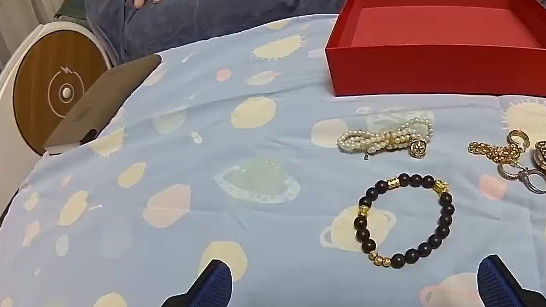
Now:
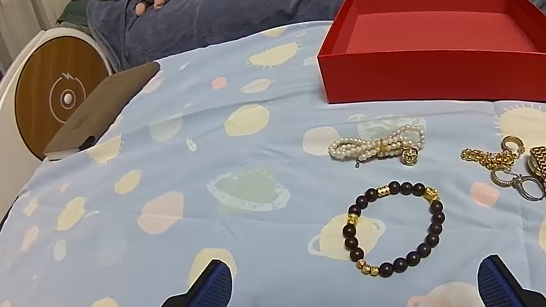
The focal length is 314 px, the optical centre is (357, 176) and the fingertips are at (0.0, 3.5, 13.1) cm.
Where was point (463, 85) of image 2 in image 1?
[469, 79]
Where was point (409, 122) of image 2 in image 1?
[417, 115]
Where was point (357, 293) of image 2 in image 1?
[368, 284]
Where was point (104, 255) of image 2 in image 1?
[108, 248]
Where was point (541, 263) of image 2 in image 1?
out of view
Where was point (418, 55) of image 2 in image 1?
[428, 50]
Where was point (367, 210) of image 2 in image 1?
[378, 201]
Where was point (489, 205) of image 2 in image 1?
[497, 197]
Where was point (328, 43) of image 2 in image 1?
[334, 36]
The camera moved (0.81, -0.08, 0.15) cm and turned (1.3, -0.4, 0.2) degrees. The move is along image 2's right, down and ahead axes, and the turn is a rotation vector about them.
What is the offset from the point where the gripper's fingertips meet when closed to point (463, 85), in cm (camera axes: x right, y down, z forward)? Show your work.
In image 1: (469, 79)
Lens distortion: too large to triangulate
Depth by eye ≈ 24.8 cm
Right of the camera ≈ 9.1 cm
Down from the camera ≈ -7.8 cm
From the fingertips = (right, down, depth) − fingertips = (9.1, -7.8, 24.8) − (0.0, 3.5, 13.1) = (9.1, -11.3, 11.7) cm
Between the fingers? no
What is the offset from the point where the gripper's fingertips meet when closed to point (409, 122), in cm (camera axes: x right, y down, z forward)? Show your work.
In image 1: (417, 115)
Lens distortion: small
With the camera's turn undone = (417, 115) rotated by (-1.3, 0.4, -0.2) degrees = (419, 122)
Parallax in x = 419 − 409 = 10 px
Pixels from centre = 419 − 357 = 62 px
Depth = (focal length × move right − pixels from centre × move ahead) / parallax = (314 × 0.81 − 62 × 0.15) / 10 = (254.34 − 9.3) / 10 = 245.04 / 10 = 24.5 cm
Right of the camera ≈ 4.2 cm
Down from the camera ≈ -4.3 cm
From the fingertips = (right, down, depth) − fingertips = (4.2, -4.3, 24.5) − (0.0, 3.5, 13.1) = (4.2, -7.8, 11.4) cm
Between the fingers? no
